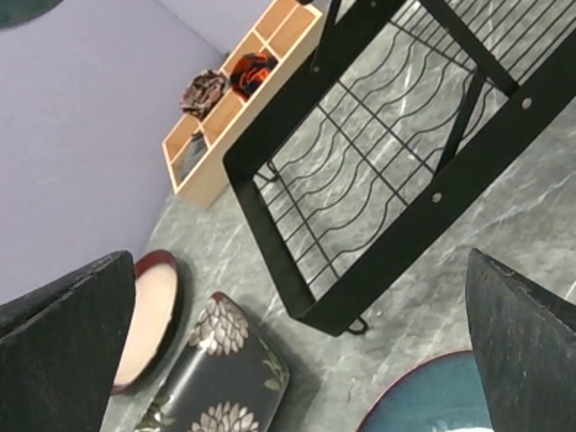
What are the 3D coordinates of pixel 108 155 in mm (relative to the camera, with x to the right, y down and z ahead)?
(-289, -98, 936)

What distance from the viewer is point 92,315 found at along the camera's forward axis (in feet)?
0.410

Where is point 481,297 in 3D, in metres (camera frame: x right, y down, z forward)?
(0.045, 0.019, 0.130)

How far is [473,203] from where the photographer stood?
18.65 inches

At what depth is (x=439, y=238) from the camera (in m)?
0.485

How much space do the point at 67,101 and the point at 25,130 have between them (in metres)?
0.079

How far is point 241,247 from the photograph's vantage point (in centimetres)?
71.0

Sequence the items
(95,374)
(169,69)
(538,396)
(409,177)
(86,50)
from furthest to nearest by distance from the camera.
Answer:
(169,69) → (86,50) → (409,177) → (95,374) → (538,396)

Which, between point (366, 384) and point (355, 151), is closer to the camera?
point (366, 384)

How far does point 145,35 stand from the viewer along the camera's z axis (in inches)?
38.78

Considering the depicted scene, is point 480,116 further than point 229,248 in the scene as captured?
No

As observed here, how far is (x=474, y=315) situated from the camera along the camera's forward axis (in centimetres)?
13.6

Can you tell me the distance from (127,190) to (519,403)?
0.906 metres

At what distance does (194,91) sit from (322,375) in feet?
1.627

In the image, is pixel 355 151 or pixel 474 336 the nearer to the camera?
pixel 474 336

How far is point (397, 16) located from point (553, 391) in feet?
2.079

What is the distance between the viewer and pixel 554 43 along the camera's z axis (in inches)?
18.89

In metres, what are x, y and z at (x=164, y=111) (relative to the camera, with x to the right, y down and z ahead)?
(-0.214, -0.181, 1.000)

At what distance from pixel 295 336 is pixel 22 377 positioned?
1.576 ft

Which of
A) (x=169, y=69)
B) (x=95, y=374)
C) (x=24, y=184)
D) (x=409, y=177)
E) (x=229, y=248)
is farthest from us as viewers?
(x=169, y=69)

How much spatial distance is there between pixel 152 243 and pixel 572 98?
66.0cm

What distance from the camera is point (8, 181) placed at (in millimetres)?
844

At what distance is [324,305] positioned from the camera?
18.24 inches
